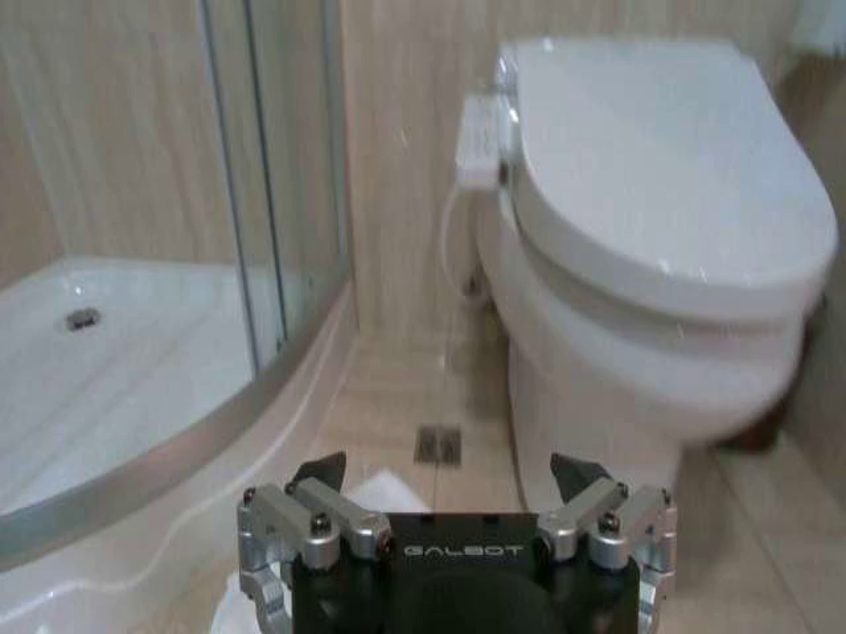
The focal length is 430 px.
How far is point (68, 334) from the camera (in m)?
1.021
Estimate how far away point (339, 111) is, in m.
0.946
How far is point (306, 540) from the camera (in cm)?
11.9
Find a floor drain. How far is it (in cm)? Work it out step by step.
Location: (438, 445)
Edges: (415, 446), (461, 446)
Span in pixels = 461 - 415 = 46 px
Actual span ≈ 9.8 cm
Depth = focal length × actual span / span in pixels = 430 × 9.8 / 46 = 91.6 cm
